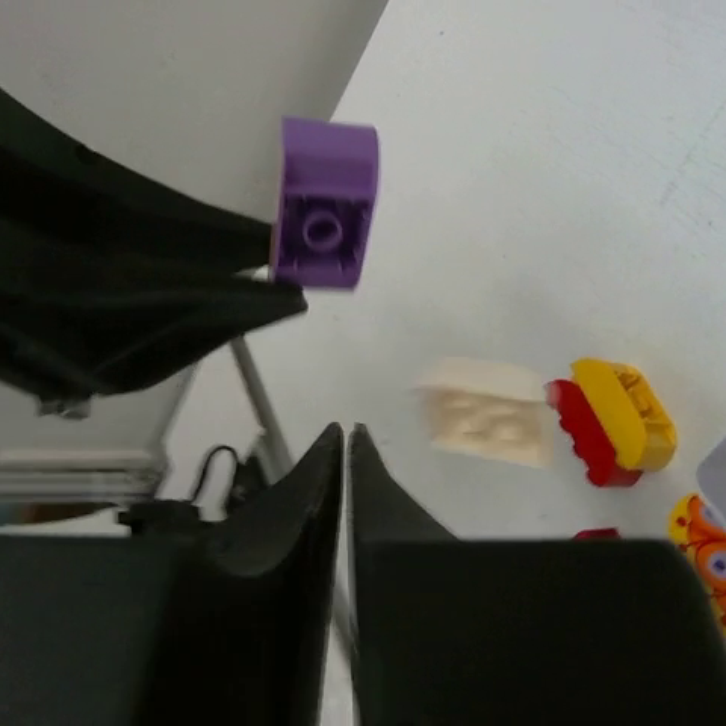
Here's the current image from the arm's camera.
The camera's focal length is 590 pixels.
Which side of the image should the yellow lego located at (632, 416) move toward to become horizontally centred?
A: right
B: left
B
Given the location of the yellow lego located at (632, 416), what camera-frame translation (left/right, up/down, forward/back) would bring the red lego located at (564, 397) to it?
A: right 2 cm, down 1 cm, back 3 cm
B: left 2 cm, down 1 cm, back 3 cm
A
